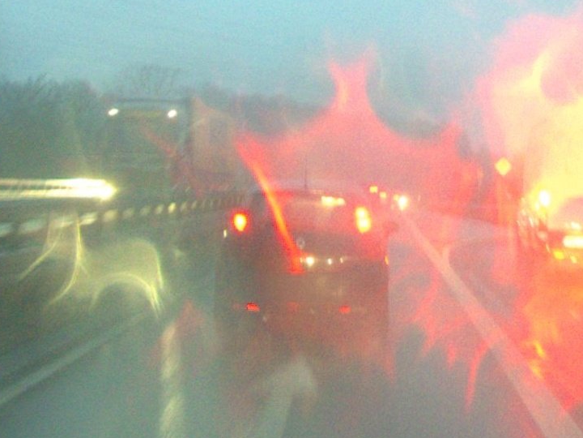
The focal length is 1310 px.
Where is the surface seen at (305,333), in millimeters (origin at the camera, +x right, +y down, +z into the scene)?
(122, 919, 11070)

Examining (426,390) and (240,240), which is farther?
(240,240)

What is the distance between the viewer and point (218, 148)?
11047 mm

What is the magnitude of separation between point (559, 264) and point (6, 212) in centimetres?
901

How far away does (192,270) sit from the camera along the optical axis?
11.2 m

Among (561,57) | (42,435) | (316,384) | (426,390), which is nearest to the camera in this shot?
(42,435)

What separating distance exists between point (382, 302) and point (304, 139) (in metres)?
1.49

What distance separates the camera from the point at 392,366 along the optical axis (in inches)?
431

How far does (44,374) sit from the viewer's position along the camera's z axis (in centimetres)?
993

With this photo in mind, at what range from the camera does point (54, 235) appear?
15.3m

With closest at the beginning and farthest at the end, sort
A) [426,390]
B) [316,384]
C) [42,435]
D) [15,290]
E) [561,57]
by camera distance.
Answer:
[42,435], [426,390], [316,384], [15,290], [561,57]

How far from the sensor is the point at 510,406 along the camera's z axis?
8.59m

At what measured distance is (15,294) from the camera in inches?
534

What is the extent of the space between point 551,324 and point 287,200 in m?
8.69

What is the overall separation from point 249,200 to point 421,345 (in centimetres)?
189

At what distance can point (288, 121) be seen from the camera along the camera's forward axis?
11.1m

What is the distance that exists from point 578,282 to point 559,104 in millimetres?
2480

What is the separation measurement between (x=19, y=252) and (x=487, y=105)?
46701 millimetres

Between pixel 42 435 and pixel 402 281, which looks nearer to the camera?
pixel 42 435

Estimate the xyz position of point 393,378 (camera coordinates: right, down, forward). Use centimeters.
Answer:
(85, 126, 1086)

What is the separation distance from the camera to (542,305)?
18.8 meters

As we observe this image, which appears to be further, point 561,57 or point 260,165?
point 561,57

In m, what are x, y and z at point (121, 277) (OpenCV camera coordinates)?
(-2.03, 0.66, 15.84)
